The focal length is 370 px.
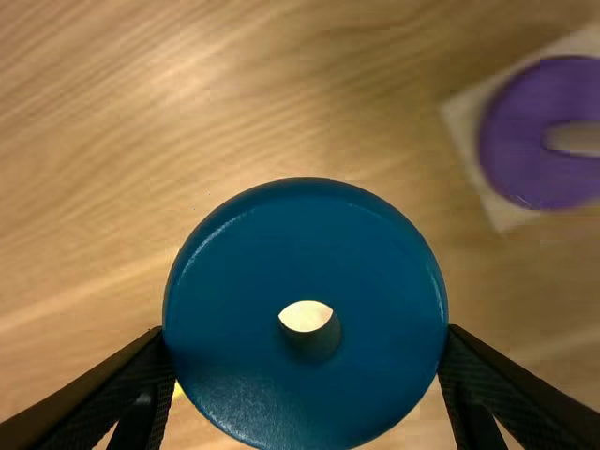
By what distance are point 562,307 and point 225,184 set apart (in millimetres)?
241

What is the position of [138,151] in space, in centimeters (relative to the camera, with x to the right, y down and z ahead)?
(-11.1, -4.9, 24.6)

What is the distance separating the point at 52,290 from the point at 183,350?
265mm

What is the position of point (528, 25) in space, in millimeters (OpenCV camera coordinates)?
(127, -111, 205)

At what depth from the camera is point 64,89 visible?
0.240 meters

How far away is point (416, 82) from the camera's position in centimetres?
21.8

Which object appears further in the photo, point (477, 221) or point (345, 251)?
point (477, 221)

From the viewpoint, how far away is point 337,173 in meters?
0.237

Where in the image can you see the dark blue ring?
(306, 245)

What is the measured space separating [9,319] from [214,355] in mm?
309

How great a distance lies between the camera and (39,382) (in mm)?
307

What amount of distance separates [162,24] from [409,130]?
165 mm

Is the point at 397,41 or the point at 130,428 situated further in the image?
the point at 397,41

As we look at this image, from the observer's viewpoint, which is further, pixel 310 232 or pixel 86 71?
pixel 86 71

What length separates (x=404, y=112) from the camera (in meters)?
0.223

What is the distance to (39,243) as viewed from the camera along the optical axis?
0.272 metres

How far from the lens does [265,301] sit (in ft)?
0.253

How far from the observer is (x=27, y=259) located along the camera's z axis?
27.7 centimetres
